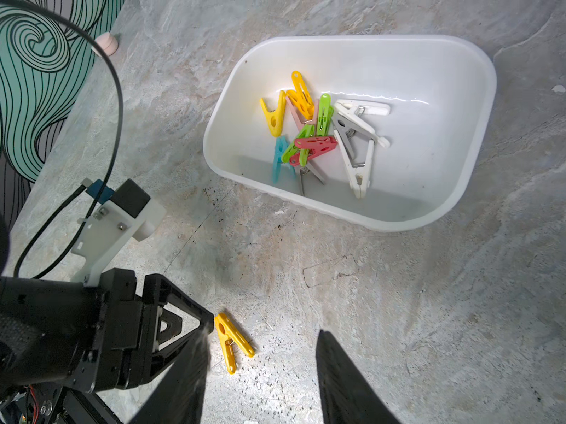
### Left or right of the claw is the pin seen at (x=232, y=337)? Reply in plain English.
Left!

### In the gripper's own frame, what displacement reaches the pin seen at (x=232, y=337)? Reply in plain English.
It's 2.7 cm to the left, 13.9 cm down and 10.7 cm forward.

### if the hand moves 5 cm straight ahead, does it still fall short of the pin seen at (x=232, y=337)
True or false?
true

